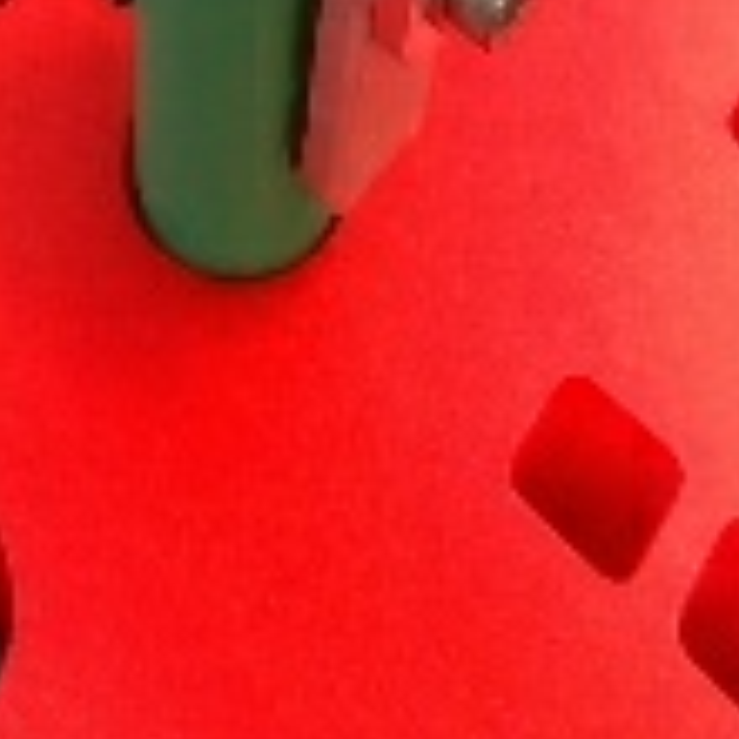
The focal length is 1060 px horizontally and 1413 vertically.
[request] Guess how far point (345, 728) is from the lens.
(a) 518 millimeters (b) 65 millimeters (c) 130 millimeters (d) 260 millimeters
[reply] (c)
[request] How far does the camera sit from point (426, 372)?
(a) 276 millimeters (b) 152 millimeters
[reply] (b)
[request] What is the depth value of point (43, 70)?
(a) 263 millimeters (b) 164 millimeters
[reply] (b)
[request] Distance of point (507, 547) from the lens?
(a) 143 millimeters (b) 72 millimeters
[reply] (a)
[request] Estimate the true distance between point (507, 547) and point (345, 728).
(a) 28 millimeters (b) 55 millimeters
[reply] (a)
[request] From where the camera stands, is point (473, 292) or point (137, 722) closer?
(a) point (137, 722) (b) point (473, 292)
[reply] (a)
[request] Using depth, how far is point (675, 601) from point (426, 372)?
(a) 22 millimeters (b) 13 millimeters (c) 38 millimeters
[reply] (c)
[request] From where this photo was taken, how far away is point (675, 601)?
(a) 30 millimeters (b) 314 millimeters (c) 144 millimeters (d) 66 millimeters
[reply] (c)
